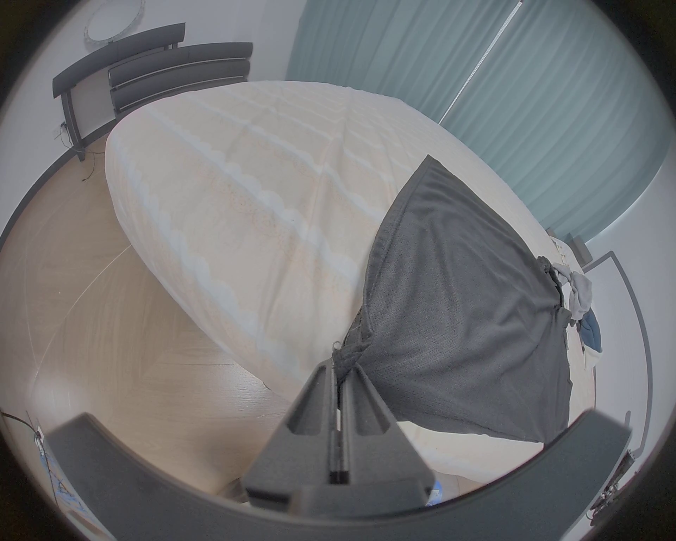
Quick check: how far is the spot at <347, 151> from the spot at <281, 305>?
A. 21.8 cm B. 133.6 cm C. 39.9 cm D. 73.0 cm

A. 21.8 cm

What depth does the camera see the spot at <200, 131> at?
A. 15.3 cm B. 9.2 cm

A. 15.3 cm

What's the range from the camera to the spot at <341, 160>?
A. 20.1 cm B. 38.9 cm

A. 20.1 cm

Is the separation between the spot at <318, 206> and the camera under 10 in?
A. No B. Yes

B. Yes

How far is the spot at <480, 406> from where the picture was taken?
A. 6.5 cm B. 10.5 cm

B. 10.5 cm

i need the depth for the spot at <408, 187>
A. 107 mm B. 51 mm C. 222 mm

C. 222 mm

